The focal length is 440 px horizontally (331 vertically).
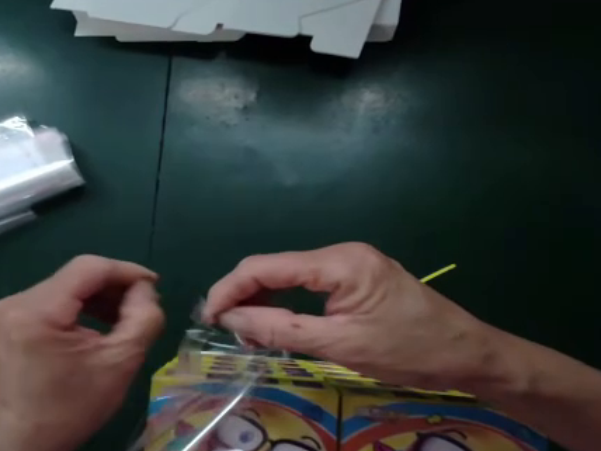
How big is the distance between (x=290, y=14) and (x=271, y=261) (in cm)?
41.2

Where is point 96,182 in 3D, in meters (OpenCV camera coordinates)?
(-0.207, -0.060, 0.422)

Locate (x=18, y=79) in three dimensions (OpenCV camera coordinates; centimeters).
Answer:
(-31.6, -22.4, 44.8)

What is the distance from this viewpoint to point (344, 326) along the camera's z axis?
180mm

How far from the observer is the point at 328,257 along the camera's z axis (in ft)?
0.606

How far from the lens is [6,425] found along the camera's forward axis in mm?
149

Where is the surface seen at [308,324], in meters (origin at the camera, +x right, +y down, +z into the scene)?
(0.003, 0.053, 0.182)

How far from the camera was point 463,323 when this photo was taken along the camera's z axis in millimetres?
188

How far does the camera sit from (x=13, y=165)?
1.271ft

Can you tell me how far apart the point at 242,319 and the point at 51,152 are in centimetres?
33.7

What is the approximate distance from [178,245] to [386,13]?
36.9 centimetres

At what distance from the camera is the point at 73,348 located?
15.5 centimetres

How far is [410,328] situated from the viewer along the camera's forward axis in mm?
178

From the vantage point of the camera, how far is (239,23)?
464 mm

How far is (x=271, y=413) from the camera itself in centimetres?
23.1
